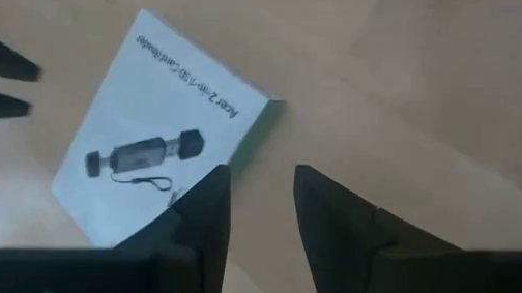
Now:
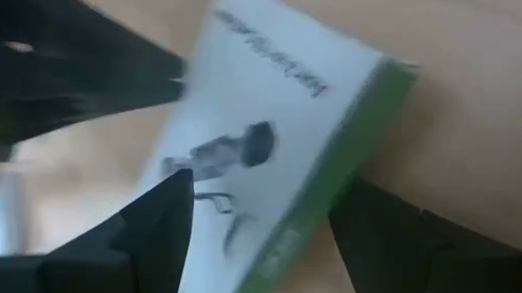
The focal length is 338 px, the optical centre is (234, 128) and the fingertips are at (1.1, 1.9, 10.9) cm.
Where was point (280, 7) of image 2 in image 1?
[197, 51]
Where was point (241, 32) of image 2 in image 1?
[167, 62]
